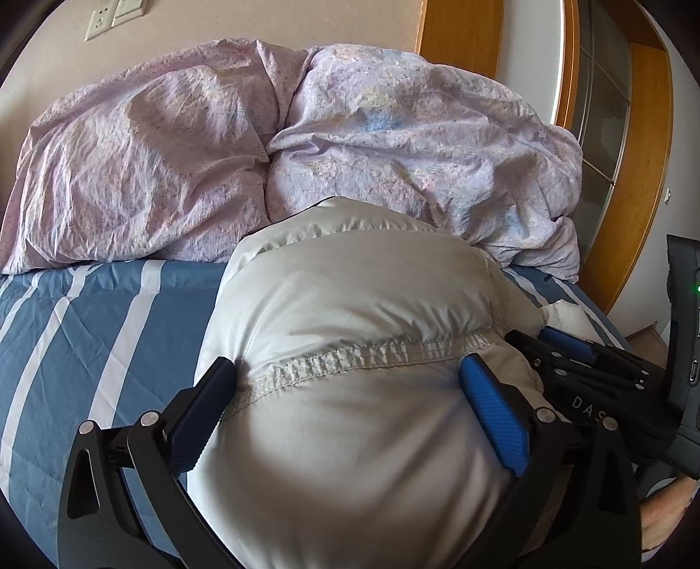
which is nearer, the spot at pixel 435,458 or the crumpled lilac floral duvet seen at 394,153 spot at pixel 435,458
how far away is the spot at pixel 475,107 from the camera in this shot
Report lengths in inches. Leave out the unit. 11.3
What's the range from the camera to the spot at pixel 486,246 in inches? Leave out the unit. 14.8
Looking at this photo, is the spot at pixel 145,407 or the spot at pixel 464,307 farther from where the picture was taken? spot at pixel 145,407
How far off is the spot at pixel 212,210 from whoever took this picture in inches? Leave out the unit. 9.8
Depth reading at the spot at pixel 361,419 in inches? Leave out the unit. 3.2
